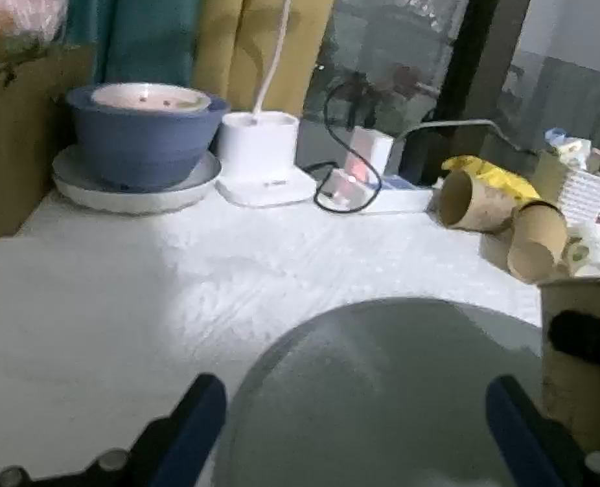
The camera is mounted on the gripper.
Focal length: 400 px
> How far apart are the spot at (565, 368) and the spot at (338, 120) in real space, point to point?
about 52.5 centimeters
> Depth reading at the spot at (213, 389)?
about 10.7 centimeters
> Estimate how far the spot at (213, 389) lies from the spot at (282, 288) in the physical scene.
about 17.7 centimeters
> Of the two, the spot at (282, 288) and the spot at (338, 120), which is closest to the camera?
the spot at (282, 288)
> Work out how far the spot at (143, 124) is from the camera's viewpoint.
about 29.7 centimeters
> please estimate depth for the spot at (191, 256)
about 29.5 centimeters
